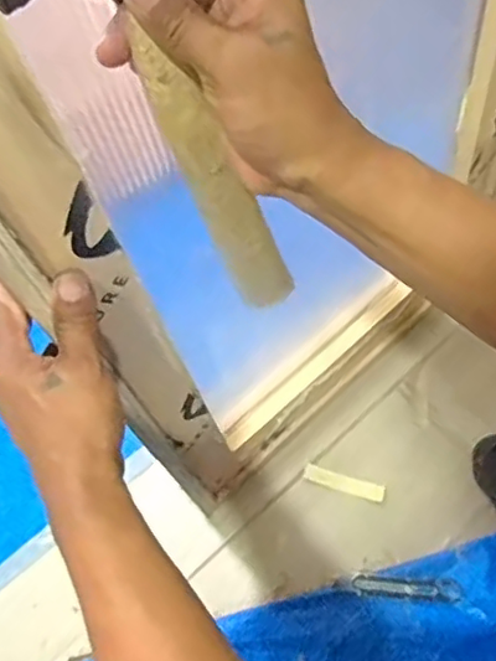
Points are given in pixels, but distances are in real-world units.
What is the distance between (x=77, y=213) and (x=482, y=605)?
68.2 cm

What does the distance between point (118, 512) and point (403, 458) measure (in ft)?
2.015

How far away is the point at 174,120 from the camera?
14.73 inches

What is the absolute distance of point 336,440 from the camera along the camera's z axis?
935mm

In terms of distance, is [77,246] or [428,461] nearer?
[77,246]

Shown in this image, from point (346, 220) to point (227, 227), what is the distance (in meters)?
0.105

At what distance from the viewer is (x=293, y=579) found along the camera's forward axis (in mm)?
883

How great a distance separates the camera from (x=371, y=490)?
0.891 metres

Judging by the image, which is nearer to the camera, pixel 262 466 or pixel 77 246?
pixel 77 246

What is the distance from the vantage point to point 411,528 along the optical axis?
90.0cm

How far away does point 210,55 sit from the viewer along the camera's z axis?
311 millimetres

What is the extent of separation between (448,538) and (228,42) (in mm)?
764

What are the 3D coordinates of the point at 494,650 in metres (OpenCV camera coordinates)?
(0.293, 0.381, 0.791)

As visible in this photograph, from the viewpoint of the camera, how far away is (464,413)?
3.045 feet

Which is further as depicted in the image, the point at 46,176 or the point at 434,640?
the point at 434,640

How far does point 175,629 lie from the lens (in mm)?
350

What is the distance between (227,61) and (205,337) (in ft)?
2.361

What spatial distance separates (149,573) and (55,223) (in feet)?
0.664

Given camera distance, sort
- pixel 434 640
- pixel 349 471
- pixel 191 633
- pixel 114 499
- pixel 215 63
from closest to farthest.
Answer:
pixel 215 63
pixel 191 633
pixel 114 499
pixel 434 640
pixel 349 471

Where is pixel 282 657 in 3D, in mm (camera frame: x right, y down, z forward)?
(41, 386, 803)

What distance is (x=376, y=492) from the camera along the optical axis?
887 millimetres

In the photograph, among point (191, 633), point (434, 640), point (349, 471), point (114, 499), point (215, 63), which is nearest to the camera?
point (215, 63)

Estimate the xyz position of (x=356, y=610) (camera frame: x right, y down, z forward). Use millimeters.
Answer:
(132, 341, 823)
